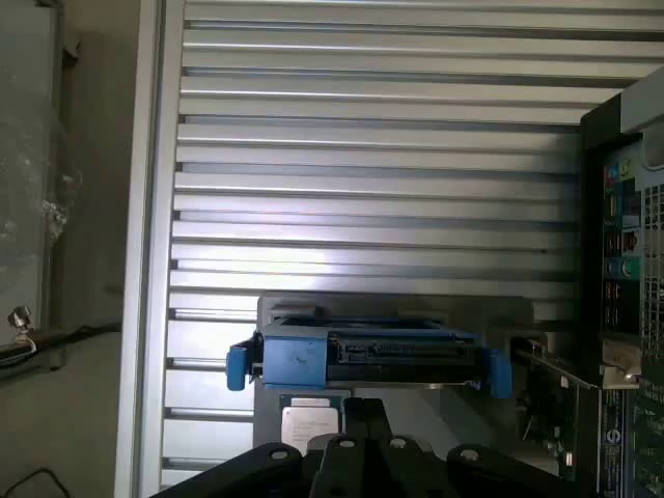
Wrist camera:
Straight-line distance, the disk at (363,356) to the spot at (206,397): 204 millimetres.
The distance from the camera to the disk at (363,356) is 168 millimetres.
The camera's distance to the spot at (15,172) comes out to 1035 millimetres.
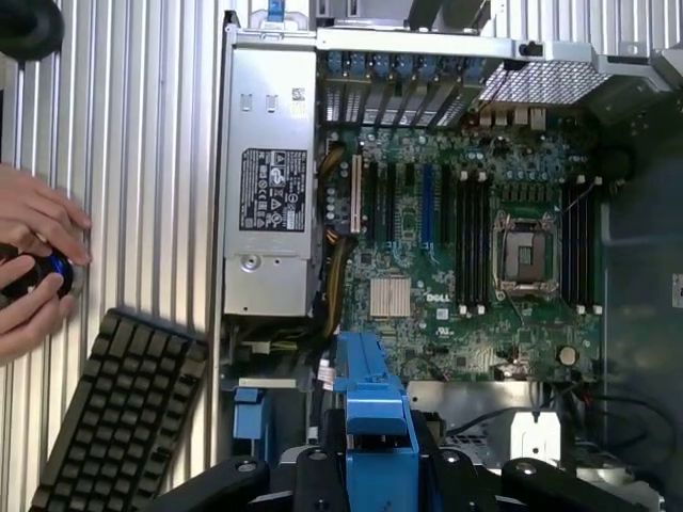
Straight-line distance, the disk at (376,412) to the black keyboard at (118,412): 428 millimetres.
The distance from the camera to the disk at (376,412) is 111 millimetres.
The camera's distance to the black keyboard at (118,412) comes out to 442 millimetres.
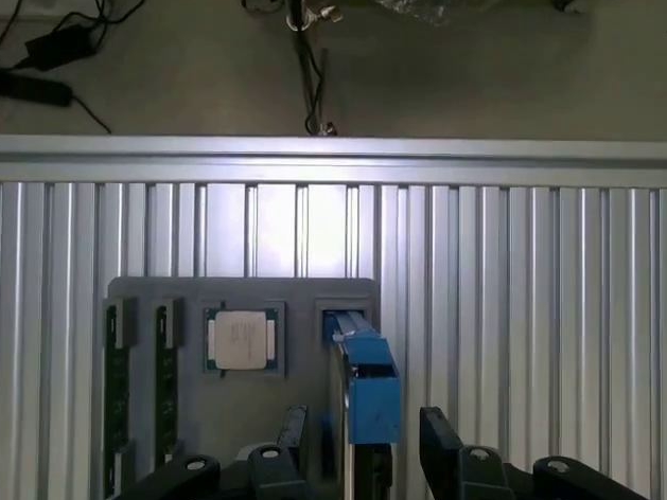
Straight-line distance, the small square silver chip at (243,341) to the grey plastic holder tray at (299,299): 51 millimetres.
The distance from the camera to the grey plastic holder tray at (299,299) is 314 millimetres.
The camera's distance to the small square silver chip at (243,341) comes out to 298 millimetres.
